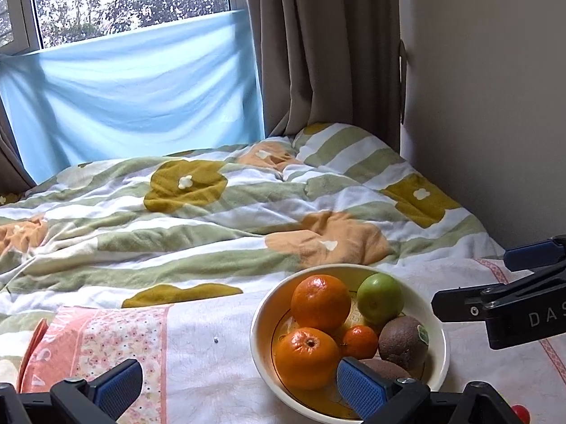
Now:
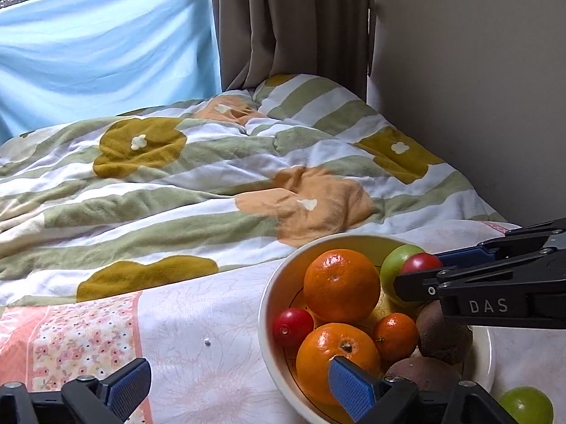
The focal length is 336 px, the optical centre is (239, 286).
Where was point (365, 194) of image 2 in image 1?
[383, 237]
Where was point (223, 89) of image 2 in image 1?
[266, 135]
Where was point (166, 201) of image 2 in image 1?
[206, 236]
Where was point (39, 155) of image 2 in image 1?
[95, 185]
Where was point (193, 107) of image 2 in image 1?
[237, 151]
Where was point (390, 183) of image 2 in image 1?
[408, 227]
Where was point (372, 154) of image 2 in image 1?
[395, 200]
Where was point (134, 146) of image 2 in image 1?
[181, 185]
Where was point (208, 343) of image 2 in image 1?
[216, 341]
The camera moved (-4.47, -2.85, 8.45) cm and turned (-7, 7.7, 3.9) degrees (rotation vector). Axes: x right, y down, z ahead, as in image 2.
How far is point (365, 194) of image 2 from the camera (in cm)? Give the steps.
Same point in image 1: (383, 237)
Lens distortion: too large to triangulate
Estimated depth ≈ 65.9 cm
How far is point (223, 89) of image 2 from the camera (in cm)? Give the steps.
Same point in image 1: (266, 135)
Lens distortion: too large to triangulate
Estimated depth ≈ 113.8 cm
